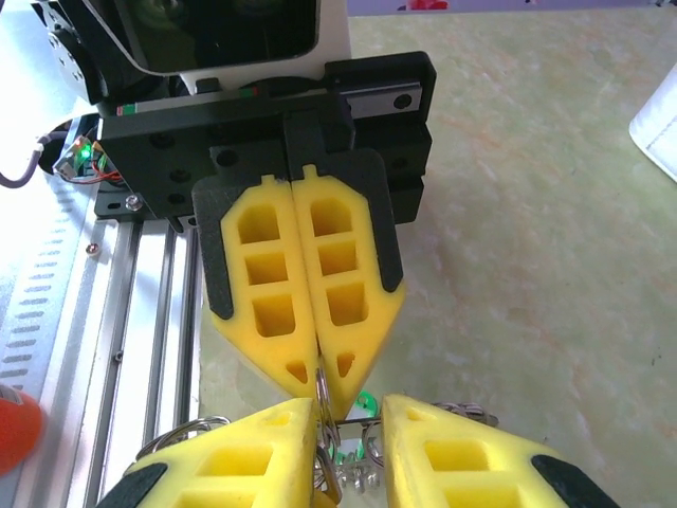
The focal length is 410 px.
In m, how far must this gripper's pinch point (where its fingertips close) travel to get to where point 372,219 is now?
0.050

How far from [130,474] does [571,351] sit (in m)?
0.319

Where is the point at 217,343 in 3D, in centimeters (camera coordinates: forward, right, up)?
(29.7, -9.0, -6.4)

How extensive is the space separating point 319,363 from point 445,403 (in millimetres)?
205

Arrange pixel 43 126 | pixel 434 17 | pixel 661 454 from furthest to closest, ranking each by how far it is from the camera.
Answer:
1. pixel 434 17
2. pixel 43 126
3. pixel 661 454

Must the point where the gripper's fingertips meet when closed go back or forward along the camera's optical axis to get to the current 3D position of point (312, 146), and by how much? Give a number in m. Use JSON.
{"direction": "forward", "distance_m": 0.021}

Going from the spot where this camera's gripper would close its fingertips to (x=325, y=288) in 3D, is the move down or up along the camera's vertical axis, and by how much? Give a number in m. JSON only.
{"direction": "up", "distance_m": 0.028}

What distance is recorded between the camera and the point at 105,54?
28.1 centimetres

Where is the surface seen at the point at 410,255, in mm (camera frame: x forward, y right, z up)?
(346, 58, -1)

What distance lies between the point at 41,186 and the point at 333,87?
35.9 centimetres

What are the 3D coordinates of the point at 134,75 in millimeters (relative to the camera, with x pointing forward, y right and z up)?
(305, -154, 134)

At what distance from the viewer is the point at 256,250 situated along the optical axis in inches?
4.21

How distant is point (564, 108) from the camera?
1.516 feet

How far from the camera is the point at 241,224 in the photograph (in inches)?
4.32

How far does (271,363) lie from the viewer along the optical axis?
0.104 meters

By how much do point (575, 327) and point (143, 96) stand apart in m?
0.390

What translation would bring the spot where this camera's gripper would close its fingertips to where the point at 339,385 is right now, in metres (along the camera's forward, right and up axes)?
(0.011, -0.002, 0.003)

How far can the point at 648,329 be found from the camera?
31.7 cm

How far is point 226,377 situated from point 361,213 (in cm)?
21.5

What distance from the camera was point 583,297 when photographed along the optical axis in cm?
33.0

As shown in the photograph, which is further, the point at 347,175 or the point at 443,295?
the point at 443,295

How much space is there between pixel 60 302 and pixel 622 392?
0.418 m

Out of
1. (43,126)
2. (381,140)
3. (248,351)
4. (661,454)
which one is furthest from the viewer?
(43,126)

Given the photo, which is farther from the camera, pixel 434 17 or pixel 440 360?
pixel 434 17

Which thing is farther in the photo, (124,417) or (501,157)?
(501,157)

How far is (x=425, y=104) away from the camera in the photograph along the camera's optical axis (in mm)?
141

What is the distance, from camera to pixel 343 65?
129 mm
